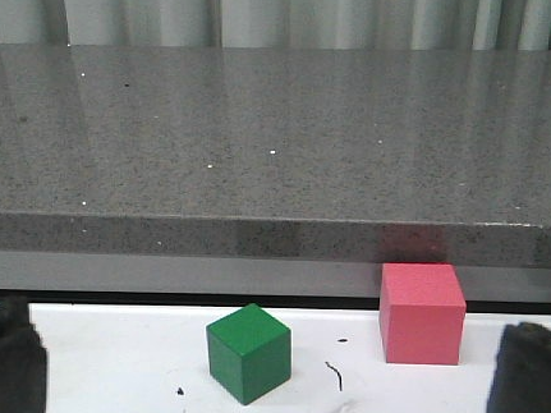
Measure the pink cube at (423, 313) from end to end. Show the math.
Actual span ~ 8.2 cm
Opposite edges: (423, 264), (423, 363)
Span in the image = 363 - 264 = 99 px
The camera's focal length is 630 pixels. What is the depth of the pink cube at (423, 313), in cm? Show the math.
Distance from the camera = focal length * actual span / span in the image = 630 * 8.2 / 99 = 52.2 cm
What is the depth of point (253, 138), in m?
0.71
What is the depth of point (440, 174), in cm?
62.3
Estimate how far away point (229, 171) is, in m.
0.63
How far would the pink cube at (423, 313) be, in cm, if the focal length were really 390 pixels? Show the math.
Distance from the camera = focal length * actual span / span in the image = 390 * 8.2 / 99 = 32.3 cm
